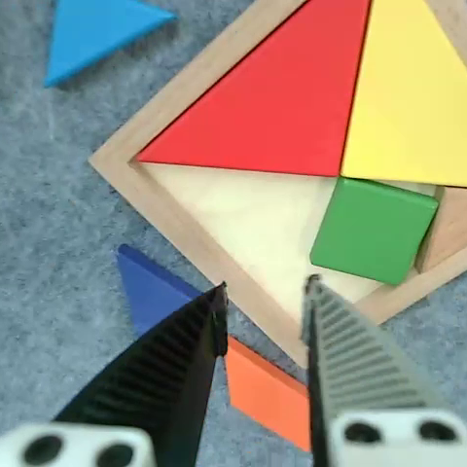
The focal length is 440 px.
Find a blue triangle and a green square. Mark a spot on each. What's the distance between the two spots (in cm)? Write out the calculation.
Blue triangle: pixel (91, 28), depth ≈ 13.3 cm
Green square: pixel (375, 224), depth ≈ 15.6 cm
Gap across the image ≈ 10.9 cm
Depth gap = 15.6 − 13.3 = 2.3 cm
Straight-line distance = √(gap across the image² + depth gap²) = √(10.9² + 2.3²) = 11.1 cm
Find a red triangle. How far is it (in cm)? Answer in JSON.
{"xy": [275, 116], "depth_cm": 14.1}
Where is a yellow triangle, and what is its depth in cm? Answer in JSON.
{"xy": [424, 126], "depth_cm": 14.2}
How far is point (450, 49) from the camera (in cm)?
13.2
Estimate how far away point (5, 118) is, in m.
0.153
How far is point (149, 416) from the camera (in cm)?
8.3
